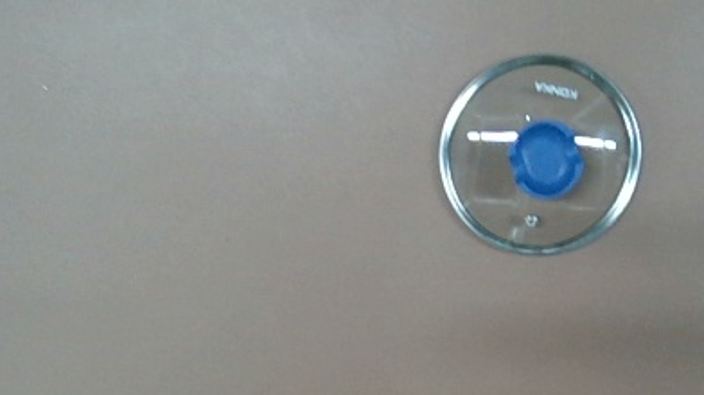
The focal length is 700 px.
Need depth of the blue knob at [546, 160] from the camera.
0.553 metres
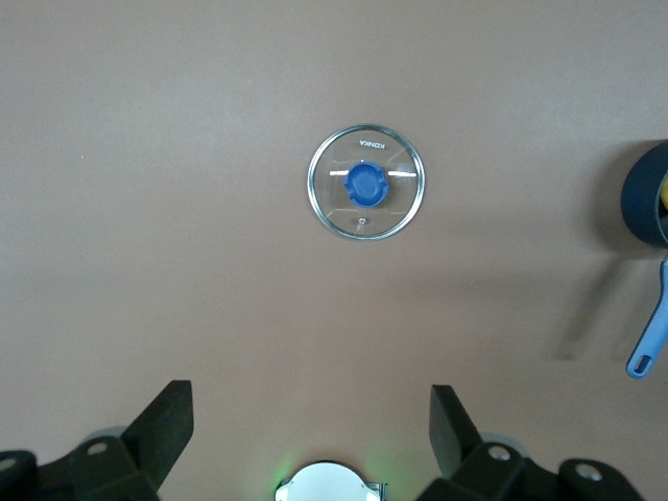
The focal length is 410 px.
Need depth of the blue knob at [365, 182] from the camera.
0.552 metres
